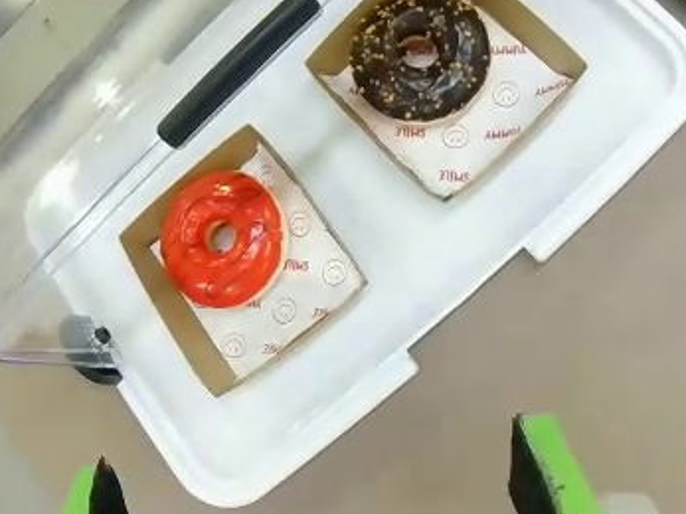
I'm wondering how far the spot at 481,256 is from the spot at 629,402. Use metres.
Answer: That's roughly 0.137m.
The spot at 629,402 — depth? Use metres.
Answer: Roughly 0.433m from the viewpoint.
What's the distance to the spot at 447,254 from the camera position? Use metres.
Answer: Its depth is about 0.465m.
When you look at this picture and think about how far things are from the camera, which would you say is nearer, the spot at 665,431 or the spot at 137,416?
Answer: Closer: the spot at 665,431
